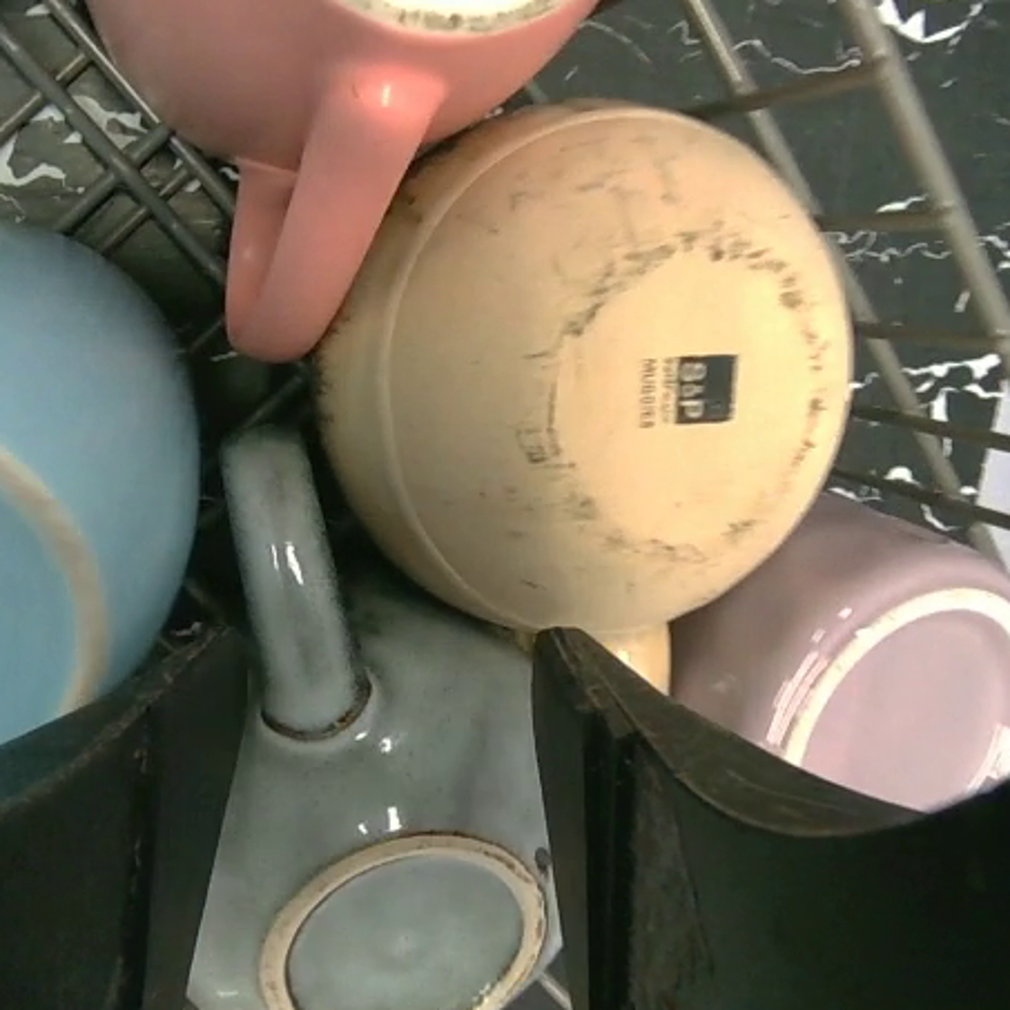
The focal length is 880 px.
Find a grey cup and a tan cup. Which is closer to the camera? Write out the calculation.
Grey cup: pixel (391, 935), depth ~ 15.3 cm
Tan cup: pixel (591, 357), depth ~ 13.2 cm
Compare the depths: 13.2 < 15.3
Closer to the camera: tan cup
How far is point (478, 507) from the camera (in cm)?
14.2
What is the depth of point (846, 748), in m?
0.176
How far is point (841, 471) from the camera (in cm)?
27.2
